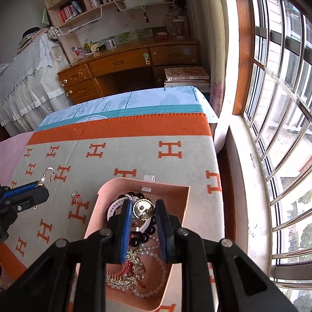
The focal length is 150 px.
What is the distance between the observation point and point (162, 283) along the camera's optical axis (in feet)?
0.484

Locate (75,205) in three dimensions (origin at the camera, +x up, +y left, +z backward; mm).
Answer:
(-97, 160, -250)

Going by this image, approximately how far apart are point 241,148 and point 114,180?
708 millimetres

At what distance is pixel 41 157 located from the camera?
0.361 metres

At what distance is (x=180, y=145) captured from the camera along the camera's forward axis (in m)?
0.297

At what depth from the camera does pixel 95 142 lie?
34.9cm

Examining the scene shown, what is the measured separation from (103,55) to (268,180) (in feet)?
4.225

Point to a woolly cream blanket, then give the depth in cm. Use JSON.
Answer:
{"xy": [137, 151], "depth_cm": 30.6}

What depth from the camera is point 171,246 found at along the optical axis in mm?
68

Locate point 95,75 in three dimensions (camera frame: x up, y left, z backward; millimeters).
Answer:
(673, 479, -1002)

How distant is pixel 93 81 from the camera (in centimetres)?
104.0

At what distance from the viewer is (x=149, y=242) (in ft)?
0.624

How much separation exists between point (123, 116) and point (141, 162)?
16.8 centimetres

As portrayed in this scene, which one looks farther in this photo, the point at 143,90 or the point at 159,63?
the point at 159,63

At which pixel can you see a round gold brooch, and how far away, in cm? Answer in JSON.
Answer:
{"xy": [143, 209], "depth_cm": 11.5}

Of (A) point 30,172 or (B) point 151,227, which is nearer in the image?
(B) point 151,227

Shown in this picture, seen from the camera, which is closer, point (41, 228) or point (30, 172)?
point (41, 228)

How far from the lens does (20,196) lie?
3.65 inches

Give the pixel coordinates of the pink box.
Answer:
(185, 199)

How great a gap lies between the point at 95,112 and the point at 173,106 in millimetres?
252
